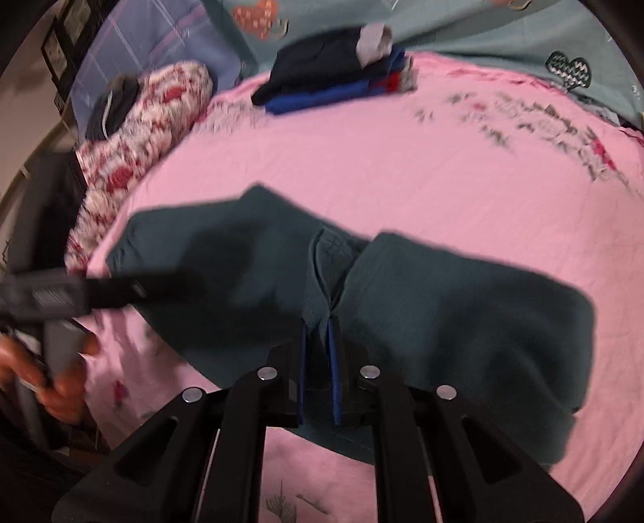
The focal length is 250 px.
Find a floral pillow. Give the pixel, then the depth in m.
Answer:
(136, 133), 0.418 m

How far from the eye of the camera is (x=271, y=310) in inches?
6.75

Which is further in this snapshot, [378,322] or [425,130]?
[425,130]

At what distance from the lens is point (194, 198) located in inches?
12.85

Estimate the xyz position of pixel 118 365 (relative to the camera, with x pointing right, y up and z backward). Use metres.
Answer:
(-0.225, -0.115, -0.193)

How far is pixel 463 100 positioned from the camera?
27.7 centimetres

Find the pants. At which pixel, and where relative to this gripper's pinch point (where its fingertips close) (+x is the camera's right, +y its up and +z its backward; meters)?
[462, 317], offset (0.085, 0.004, 0.003)

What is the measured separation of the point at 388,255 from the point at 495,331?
0.086 metres

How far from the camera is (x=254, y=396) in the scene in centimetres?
6.3

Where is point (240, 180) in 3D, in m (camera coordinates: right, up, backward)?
(-0.107, 0.114, -0.312)

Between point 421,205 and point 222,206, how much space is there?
21.2 cm

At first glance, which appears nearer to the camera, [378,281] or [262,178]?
[378,281]

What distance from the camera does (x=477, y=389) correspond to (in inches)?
4.09

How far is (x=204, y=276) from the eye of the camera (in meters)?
0.210

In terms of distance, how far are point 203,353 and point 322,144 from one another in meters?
0.279

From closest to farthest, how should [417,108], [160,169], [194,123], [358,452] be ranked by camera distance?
[358,452]
[417,108]
[160,169]
[194,123]

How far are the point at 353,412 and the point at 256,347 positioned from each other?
0.365ft

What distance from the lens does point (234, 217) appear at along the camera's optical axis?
0.798ft

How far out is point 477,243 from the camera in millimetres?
170
